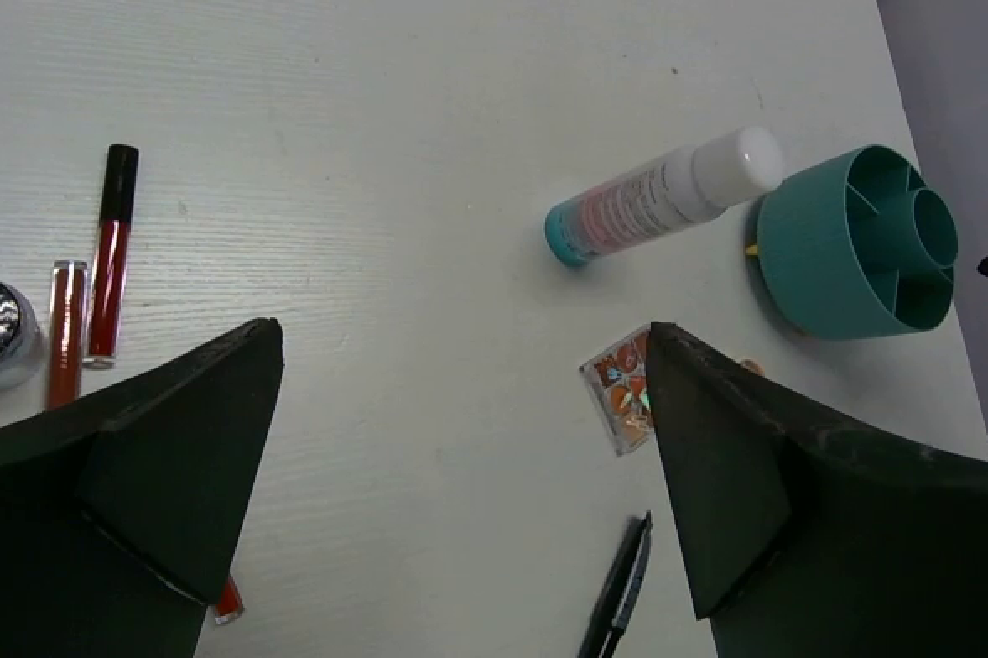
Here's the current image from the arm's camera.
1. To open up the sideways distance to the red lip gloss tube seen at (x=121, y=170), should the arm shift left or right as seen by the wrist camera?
right
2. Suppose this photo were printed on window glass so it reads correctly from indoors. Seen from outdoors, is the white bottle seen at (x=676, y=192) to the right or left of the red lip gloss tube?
left
